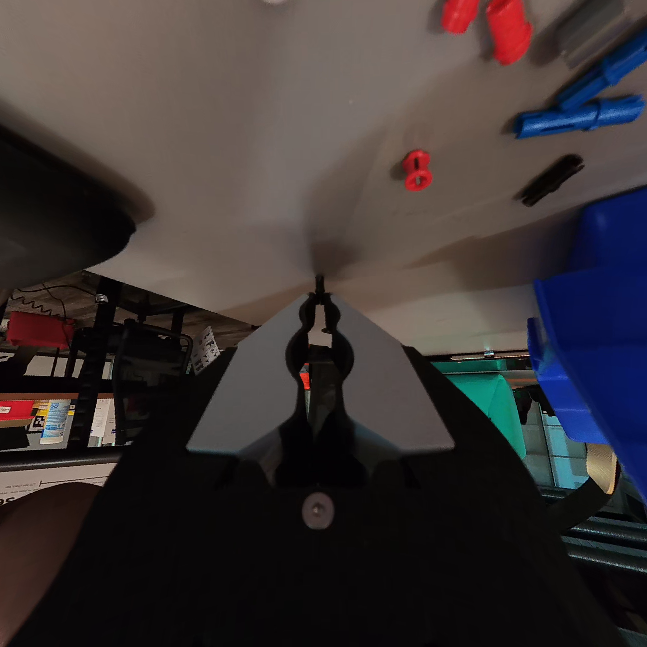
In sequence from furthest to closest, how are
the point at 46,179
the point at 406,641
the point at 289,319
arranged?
1. the point at 289,319
2. the point at 46,179
3. the point at 406,641

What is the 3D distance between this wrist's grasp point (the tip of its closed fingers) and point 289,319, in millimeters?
46

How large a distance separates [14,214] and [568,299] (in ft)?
0.542

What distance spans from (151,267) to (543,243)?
0.191 metres

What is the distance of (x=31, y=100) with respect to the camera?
2.46 inches

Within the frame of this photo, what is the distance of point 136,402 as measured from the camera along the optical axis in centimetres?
160.5

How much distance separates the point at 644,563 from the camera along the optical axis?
11.373 ft

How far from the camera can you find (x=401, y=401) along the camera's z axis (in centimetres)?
7.5

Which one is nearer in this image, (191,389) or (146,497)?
(146,497)

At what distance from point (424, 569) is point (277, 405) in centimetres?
4.5

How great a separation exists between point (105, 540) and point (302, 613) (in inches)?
1.49

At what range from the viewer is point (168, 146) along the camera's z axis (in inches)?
2.93

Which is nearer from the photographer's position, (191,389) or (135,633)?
(135,633)

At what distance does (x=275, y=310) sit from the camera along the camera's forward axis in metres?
0.216

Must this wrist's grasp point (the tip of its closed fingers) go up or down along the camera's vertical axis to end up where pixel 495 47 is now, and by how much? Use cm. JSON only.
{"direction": "up", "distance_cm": 3.6}

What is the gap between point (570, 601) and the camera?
42 mm

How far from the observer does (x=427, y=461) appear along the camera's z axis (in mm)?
61

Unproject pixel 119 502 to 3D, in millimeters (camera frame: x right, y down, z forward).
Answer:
(-41, 36, 54)

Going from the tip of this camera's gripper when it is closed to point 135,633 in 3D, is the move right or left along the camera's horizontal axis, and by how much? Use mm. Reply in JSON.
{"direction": "left", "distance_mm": 25}

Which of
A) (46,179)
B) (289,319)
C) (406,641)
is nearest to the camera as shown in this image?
(406,641)

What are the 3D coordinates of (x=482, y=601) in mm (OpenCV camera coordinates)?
(23, 41, 40)

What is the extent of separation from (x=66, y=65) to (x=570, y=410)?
335 millimetres

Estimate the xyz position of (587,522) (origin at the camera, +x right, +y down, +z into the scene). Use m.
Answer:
(4.202, 3.168, 4.314)

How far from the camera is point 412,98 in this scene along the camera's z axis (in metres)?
0.062

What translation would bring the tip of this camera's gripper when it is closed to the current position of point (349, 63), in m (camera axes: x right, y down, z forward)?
(0.006, -0.038, -0.097)

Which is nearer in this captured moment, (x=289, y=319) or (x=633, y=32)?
(x=633, y=32)

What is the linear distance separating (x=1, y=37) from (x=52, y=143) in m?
0.025
